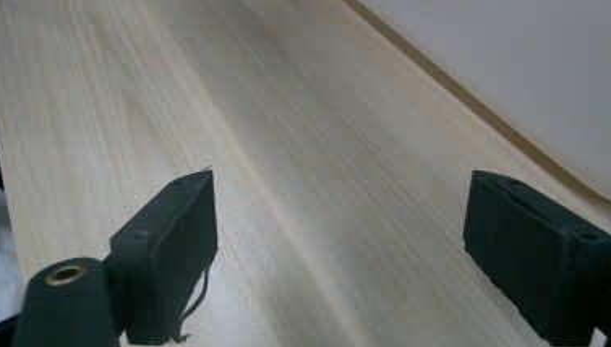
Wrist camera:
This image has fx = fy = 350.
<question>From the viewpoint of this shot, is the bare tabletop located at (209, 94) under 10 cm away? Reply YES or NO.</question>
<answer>NO</answer>
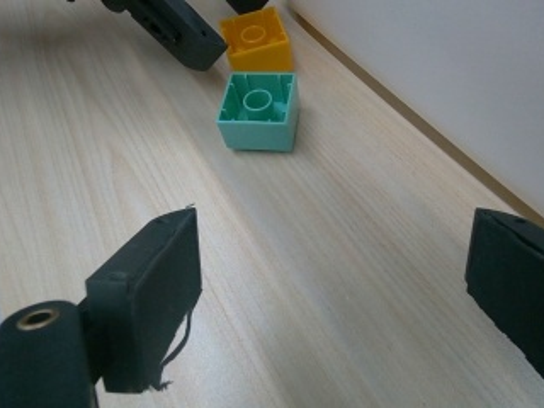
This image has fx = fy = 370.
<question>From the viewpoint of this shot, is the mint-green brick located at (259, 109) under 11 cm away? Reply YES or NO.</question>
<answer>NO</answer>
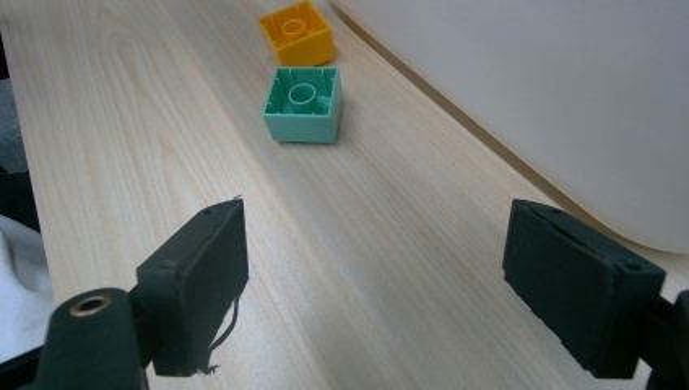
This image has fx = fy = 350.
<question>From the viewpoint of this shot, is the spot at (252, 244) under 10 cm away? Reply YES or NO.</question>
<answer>NO</answer>
